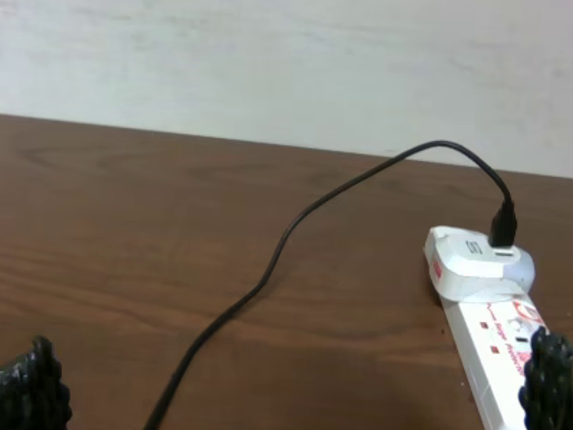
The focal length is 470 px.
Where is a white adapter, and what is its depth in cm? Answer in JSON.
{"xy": [481, 273], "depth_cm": 32.5}
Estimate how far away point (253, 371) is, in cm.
29.9
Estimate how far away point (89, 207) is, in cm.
45.2
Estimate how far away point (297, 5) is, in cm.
53.2
